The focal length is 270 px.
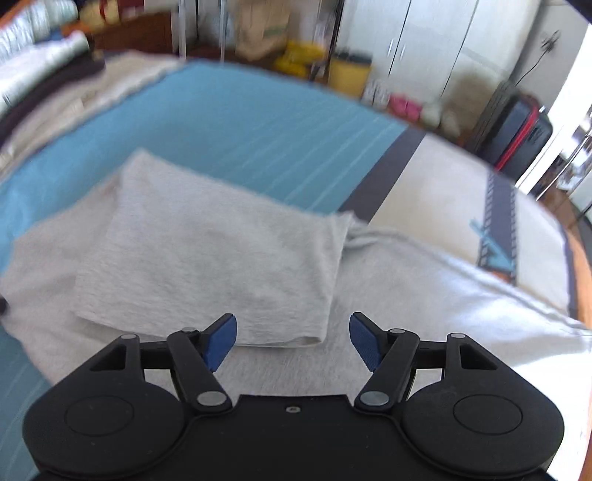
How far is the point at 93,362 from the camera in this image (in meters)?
0.065

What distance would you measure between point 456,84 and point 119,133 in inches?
66.46

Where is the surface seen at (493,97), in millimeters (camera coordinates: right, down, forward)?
(817, -646, 760)

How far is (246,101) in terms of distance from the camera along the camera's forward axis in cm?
41.9

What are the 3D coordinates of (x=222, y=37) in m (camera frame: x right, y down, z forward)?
(-0.416, -1.293, 1.215)

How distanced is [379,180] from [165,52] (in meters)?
1.403

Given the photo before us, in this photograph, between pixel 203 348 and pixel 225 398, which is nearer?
pixel 225 398

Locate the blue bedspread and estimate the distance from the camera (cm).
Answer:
(259, 126), 37.4 cm

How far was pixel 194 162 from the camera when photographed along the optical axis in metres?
0.325

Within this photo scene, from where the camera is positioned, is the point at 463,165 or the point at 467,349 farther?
the point at 463,165

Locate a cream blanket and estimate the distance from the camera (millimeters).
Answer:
(455, 192), 321 millimeters

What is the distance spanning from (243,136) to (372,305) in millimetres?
286

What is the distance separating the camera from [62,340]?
17.5 cm

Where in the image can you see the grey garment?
(207,255)

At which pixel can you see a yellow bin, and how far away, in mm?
[347, 74], 1131 mm

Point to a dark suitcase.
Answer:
(518, 133)

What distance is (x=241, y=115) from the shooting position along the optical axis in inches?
15.30

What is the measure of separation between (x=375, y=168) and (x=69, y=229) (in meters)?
0.380

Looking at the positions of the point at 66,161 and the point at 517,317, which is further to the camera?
the point at 66,161

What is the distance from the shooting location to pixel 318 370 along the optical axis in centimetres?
18.2

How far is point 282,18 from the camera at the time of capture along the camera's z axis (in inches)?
43.83

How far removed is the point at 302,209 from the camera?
0.289 meters
